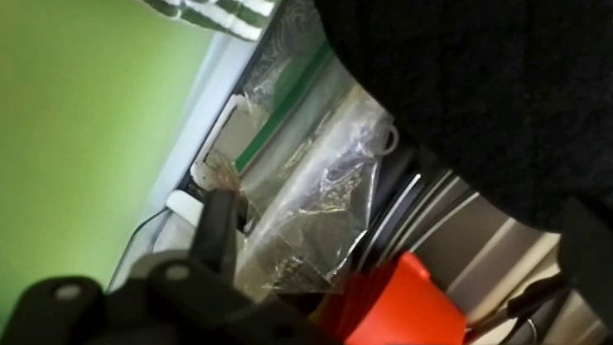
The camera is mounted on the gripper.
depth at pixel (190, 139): 36.0 cm
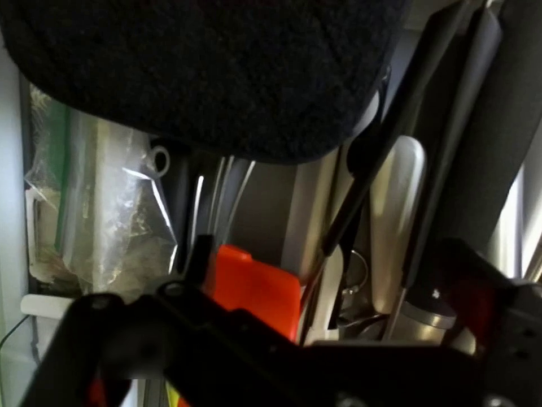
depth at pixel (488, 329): 13.2 cm
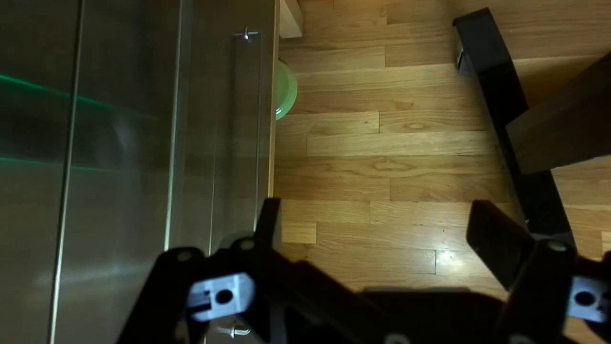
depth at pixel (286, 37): 104.8 cm
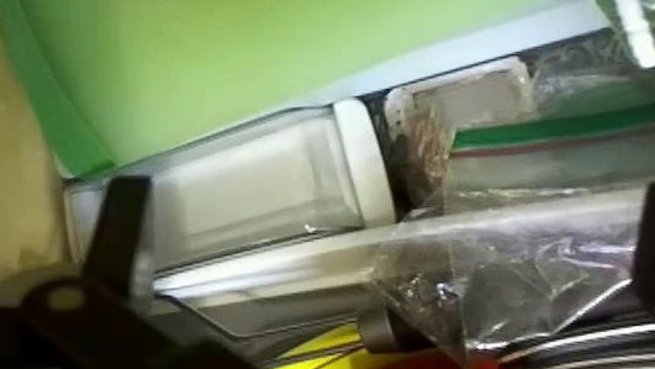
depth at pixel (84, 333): 10.7 cm
